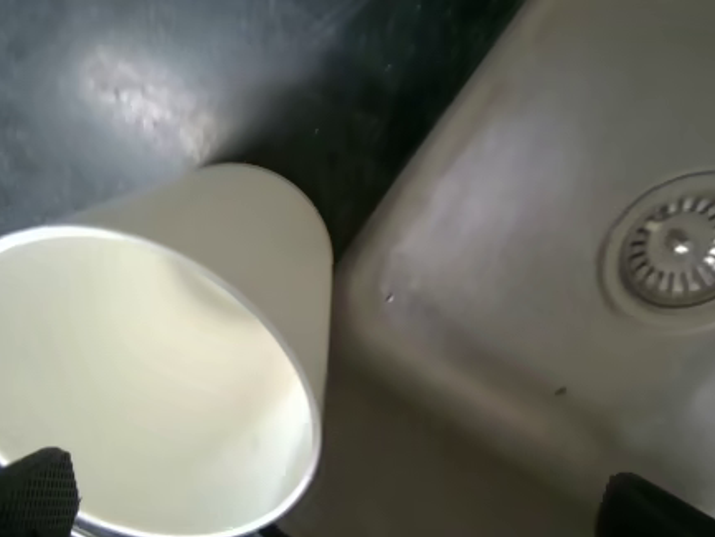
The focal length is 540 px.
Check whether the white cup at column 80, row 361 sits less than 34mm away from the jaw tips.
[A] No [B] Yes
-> [A]
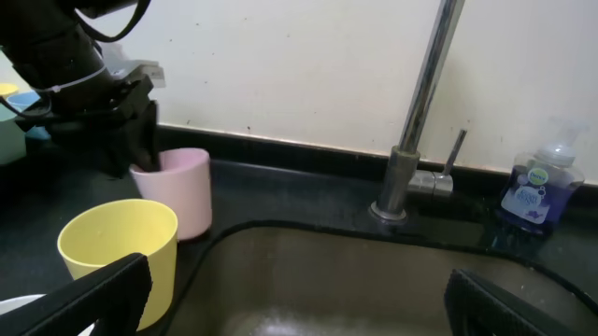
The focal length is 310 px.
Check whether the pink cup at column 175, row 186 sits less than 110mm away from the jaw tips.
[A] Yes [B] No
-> [B]
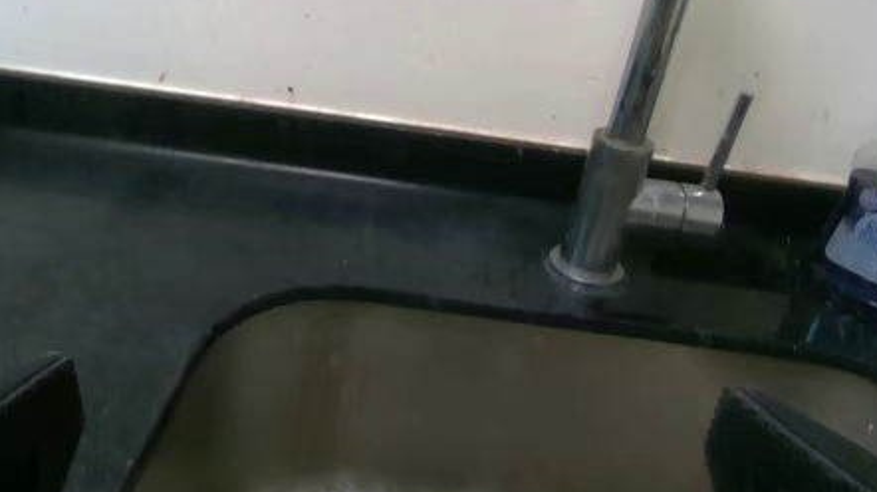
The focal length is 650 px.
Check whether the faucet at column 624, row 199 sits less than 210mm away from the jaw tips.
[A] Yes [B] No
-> [B]
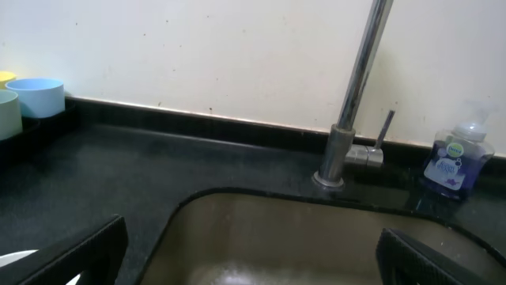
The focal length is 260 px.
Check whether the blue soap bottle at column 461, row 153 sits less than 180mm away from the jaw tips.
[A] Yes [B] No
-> [B]
